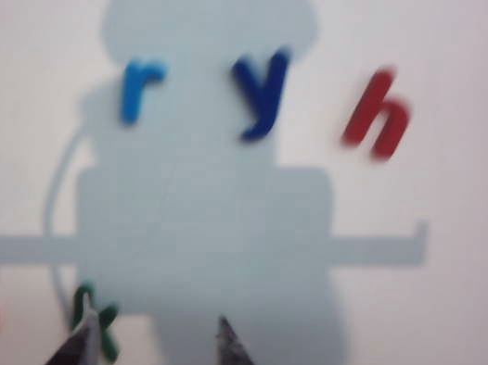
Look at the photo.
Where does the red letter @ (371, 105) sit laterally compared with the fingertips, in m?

Right: 0.078 metres

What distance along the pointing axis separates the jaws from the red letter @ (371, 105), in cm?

9.8 centimetres

